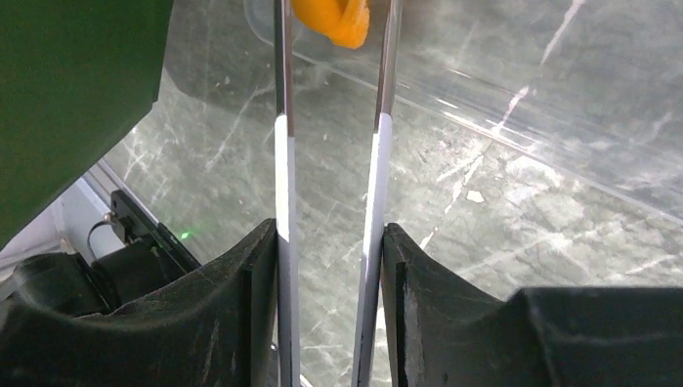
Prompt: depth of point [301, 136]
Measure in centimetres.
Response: That's 29.4 centimetres.

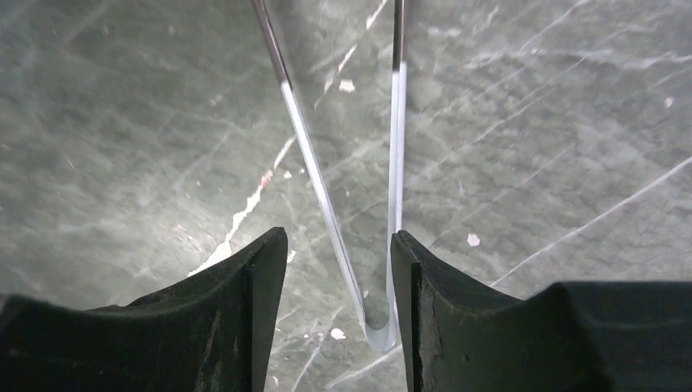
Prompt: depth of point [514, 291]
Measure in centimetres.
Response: That's 20.1 centimetres.

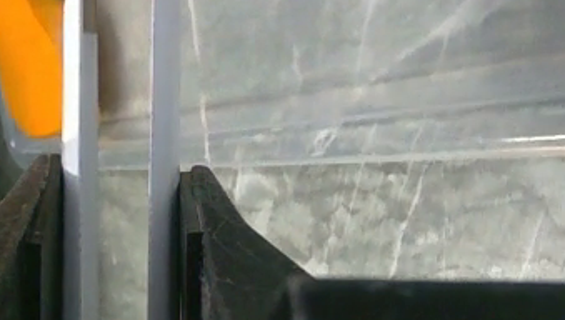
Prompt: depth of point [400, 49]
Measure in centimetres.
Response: That's 20.0 centimetres.

